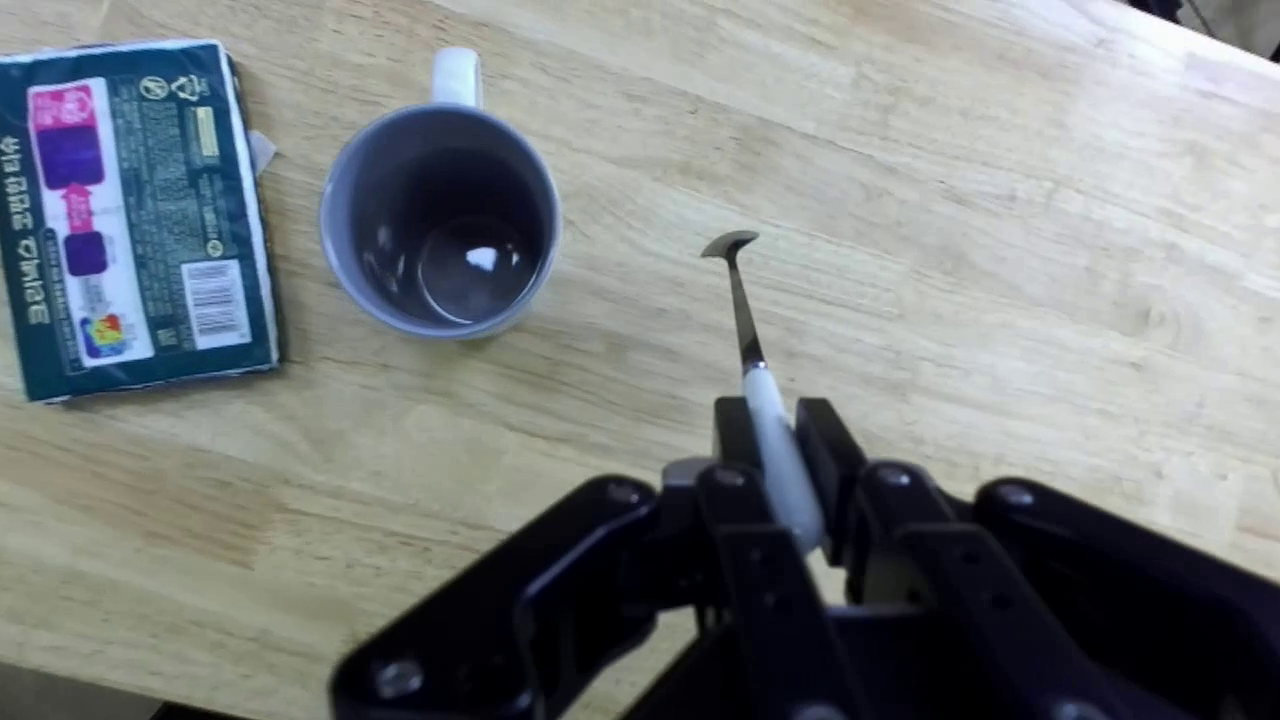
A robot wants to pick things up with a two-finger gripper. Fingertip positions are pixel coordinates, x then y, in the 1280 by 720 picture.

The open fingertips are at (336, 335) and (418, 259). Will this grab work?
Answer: Yes

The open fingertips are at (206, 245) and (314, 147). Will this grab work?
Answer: No

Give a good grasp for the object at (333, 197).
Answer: [[336, 291], [571, 282]]

